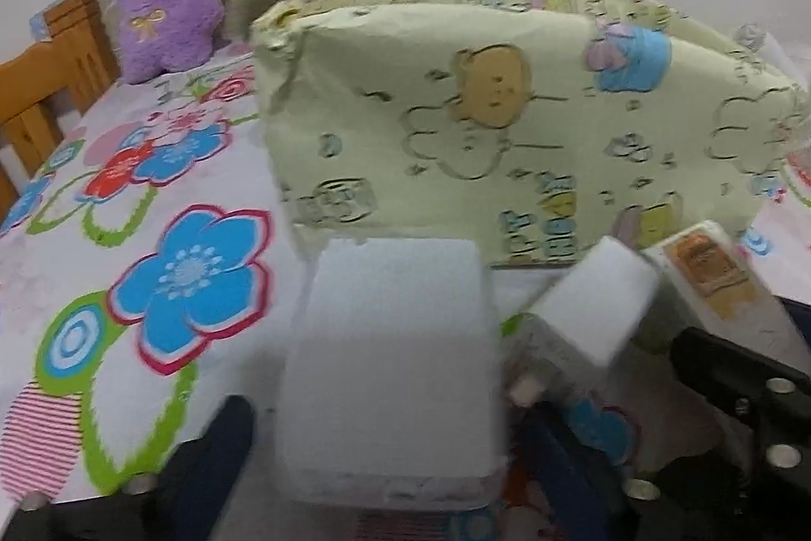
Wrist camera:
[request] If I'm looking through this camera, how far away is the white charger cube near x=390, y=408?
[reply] Approx. 9.5 centimeters
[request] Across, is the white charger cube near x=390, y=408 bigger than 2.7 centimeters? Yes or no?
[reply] Yes
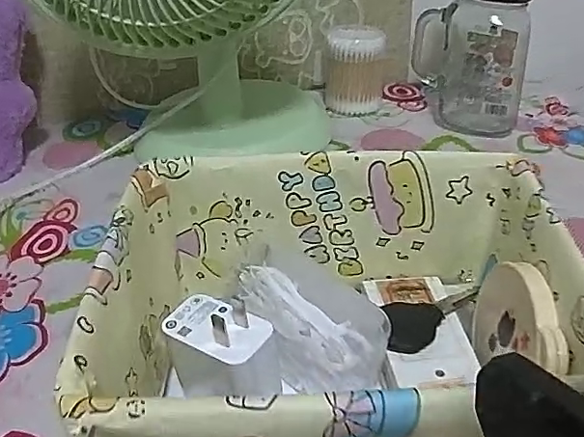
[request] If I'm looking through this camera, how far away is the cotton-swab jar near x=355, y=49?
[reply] Approx. 50.5 centimeters
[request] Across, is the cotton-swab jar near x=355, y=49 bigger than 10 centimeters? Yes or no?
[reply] No
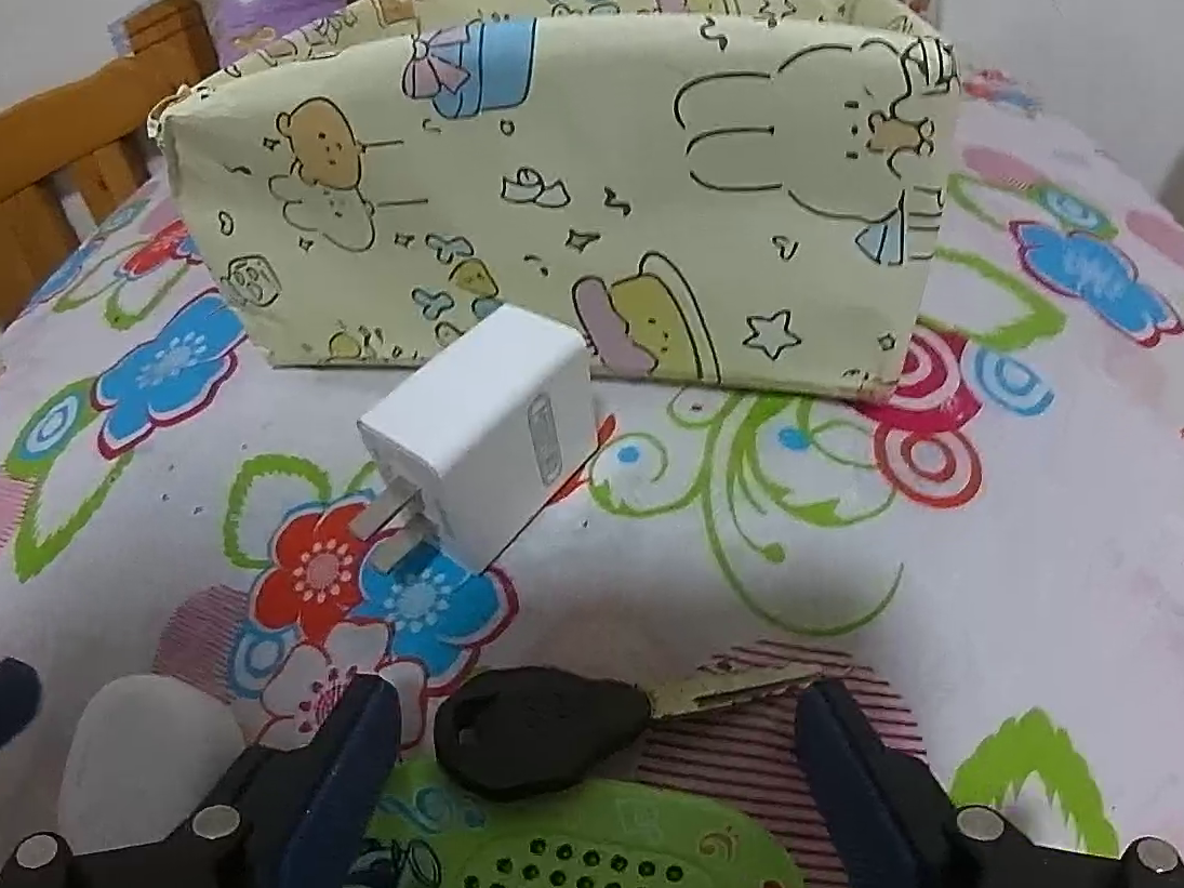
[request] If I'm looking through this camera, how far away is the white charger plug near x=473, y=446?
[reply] Approx. 12.4 centimeters
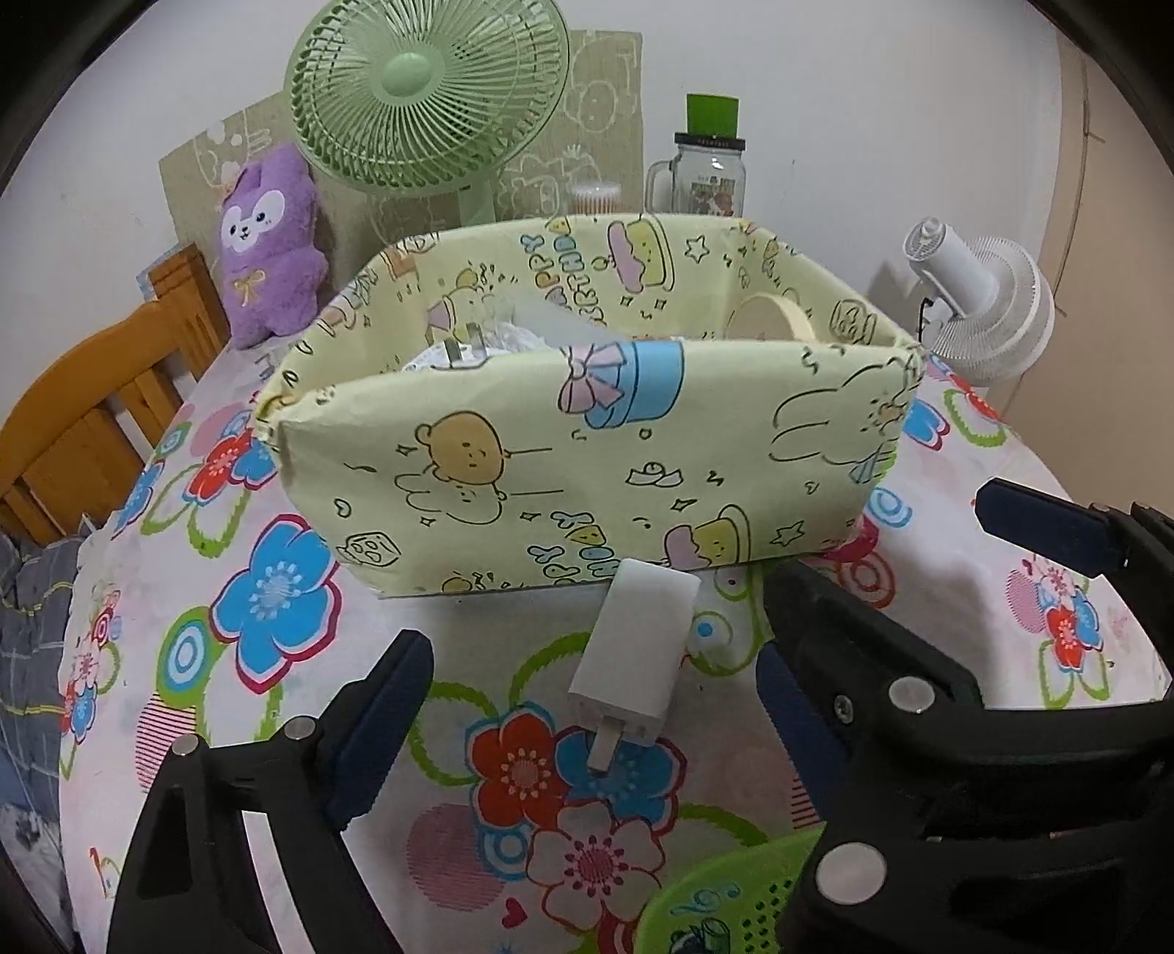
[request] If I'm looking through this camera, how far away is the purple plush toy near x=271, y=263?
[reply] Approx. 31.5 centimeters
